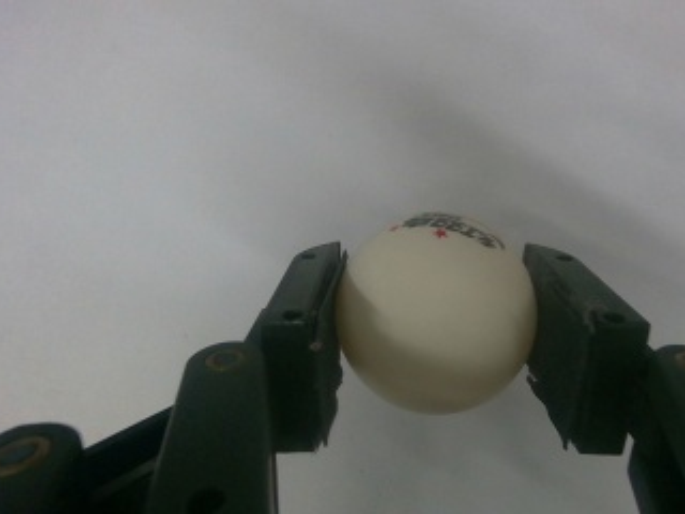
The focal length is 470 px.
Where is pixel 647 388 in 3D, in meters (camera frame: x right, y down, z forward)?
(0.045, 0.019, 0.064)

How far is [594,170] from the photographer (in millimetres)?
137

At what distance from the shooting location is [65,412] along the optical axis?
153 mm

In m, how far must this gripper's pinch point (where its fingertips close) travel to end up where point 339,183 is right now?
0.05

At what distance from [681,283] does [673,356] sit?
0.09 meters

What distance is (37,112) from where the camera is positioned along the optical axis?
16.0 cm

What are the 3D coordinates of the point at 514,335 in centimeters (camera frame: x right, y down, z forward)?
(3.1, 1.4, 8.0)

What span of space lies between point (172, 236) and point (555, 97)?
5.06 inches

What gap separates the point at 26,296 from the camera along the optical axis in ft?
0.51

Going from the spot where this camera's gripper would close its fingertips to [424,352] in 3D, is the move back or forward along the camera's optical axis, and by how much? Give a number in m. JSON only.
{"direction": "back", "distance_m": 0.033}

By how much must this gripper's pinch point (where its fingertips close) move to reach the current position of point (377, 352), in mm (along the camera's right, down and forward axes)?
(-13, 9, -28)

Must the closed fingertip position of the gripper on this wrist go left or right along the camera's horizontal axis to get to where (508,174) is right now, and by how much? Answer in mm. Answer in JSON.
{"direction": "right", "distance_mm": 33}

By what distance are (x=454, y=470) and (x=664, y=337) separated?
7.5 cm

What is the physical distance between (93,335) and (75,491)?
4.15 inches

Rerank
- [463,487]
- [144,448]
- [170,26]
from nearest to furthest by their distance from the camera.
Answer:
[144,448] → [463,487] → [170,26]

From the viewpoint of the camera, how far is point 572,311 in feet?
0.24

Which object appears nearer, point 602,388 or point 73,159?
point 602,388

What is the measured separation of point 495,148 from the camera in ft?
0.46

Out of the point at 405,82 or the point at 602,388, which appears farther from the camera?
the point at 405,82

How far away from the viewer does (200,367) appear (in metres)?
0.07

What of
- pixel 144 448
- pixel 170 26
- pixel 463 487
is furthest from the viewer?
pixel 170 26

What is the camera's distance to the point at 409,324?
78 mm

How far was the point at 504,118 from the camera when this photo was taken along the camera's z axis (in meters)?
0.14

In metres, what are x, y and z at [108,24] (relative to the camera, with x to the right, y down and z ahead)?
(-0.077, -0.077, 0.160)

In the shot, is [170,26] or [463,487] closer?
[463,487]

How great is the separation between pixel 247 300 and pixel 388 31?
97 mm

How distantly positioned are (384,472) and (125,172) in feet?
0.41
